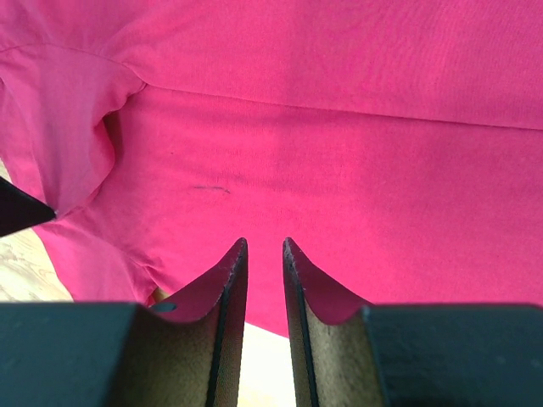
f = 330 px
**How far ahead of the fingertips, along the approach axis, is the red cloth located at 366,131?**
8.4 cm

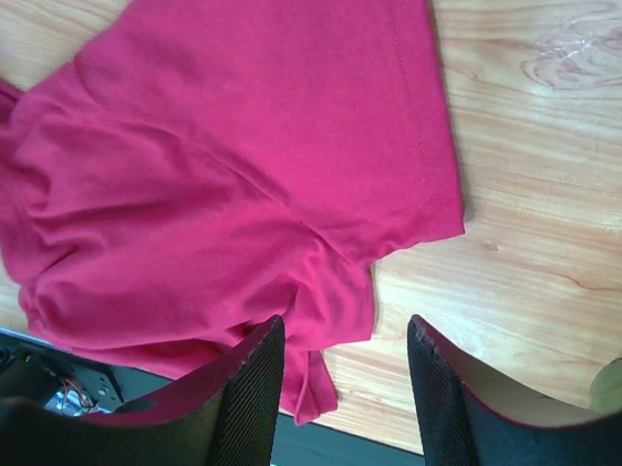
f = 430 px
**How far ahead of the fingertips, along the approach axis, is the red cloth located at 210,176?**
12.3 cm

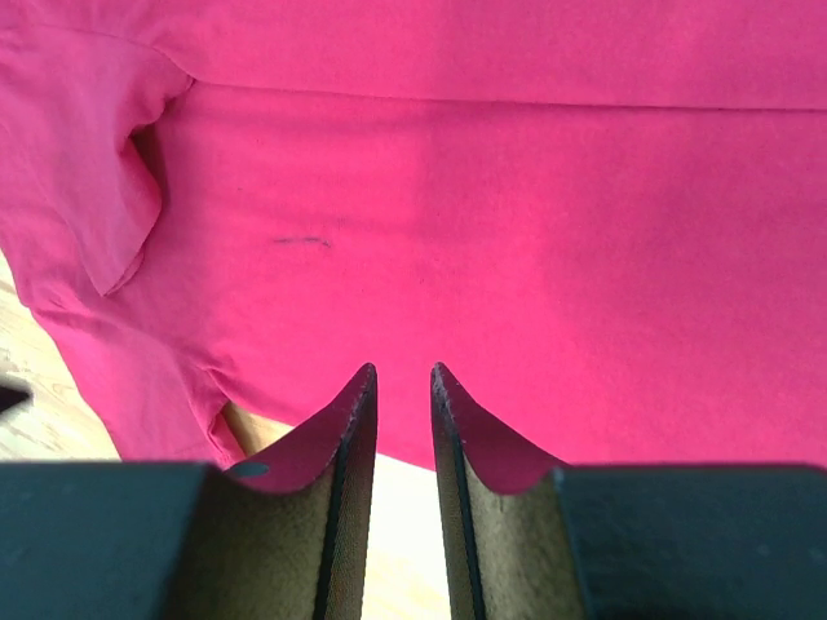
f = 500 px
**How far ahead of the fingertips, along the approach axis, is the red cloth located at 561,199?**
8.0 cm

